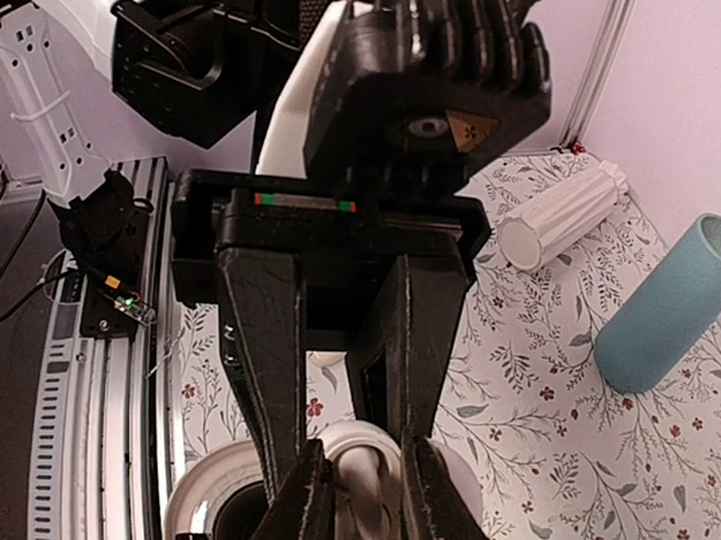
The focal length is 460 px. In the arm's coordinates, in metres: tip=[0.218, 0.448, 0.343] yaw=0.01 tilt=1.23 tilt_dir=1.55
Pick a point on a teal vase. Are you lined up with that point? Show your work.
Teal vase: at (696, 280)
Where the gripper would land if lowered vertically: below the picture
Offset right in the picture ≈ 0.312 m
Offset up in the picture ≈ 0.165 m
Picture right, in the arm's axes = (cos(yaw), sin(yaw)) = (cos(0.01), sin(0.01)) = (1.000, 0.010)
Picture up, in the arm's axes = (-sin(yaw), cos(yaw)) = (-0.010, 1.000)
Move = offset right * picture right + offset up * picture up = 0.312 * (1.000, 0.010) + 0.165 * (-0.010, 1.000) = (0.310, 0.168) m
New position = tip + move = (0.218, 0.448) + (0.310, 0.168) = (0.528, 0.616) m
Distance to move = sqrt(0.310^2 + 0.168^2) = 0.353 m
Lined up (within 0.02 m)? 0.353 >= 0.02, so no
